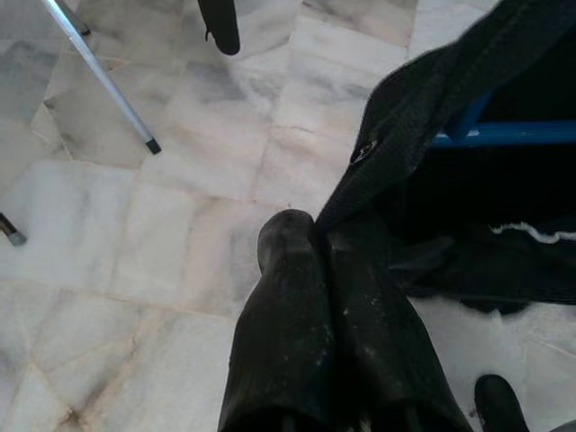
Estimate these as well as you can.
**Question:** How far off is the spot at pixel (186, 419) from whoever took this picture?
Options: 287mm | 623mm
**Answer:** 623mm

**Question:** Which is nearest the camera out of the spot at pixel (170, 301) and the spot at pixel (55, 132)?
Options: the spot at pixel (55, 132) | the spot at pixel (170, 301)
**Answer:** the spot at pixel (170, 301)

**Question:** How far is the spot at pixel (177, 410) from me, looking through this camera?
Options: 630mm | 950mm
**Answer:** 630mm

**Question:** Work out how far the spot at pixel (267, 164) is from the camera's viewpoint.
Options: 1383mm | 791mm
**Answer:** 791mm

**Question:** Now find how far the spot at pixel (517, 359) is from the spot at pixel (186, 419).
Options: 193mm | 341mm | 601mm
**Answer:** 601mm

